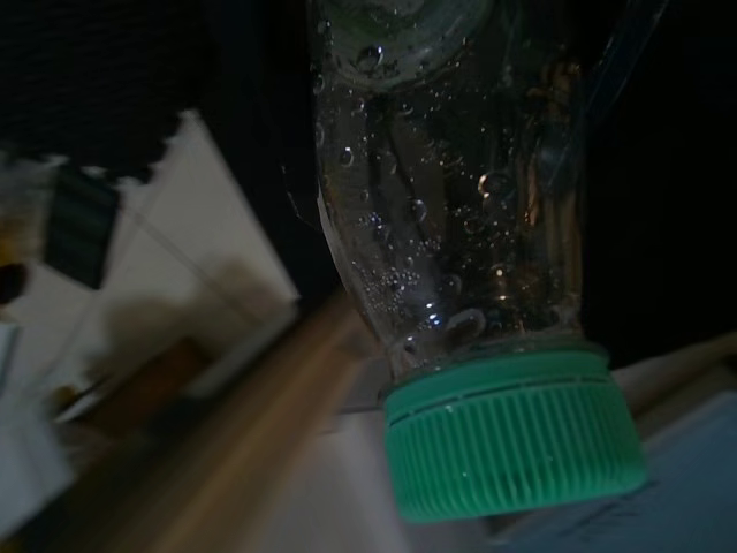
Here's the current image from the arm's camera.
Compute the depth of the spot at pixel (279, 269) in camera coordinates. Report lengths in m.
0.835 meters
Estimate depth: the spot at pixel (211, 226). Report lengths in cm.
84.3 centimeters
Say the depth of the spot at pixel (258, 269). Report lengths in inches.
33.2 inches
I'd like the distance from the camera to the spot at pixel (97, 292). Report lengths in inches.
36.8 inches
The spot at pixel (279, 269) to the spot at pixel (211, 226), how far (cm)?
15.1 centimeters
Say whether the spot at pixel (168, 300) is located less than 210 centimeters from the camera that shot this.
Yes
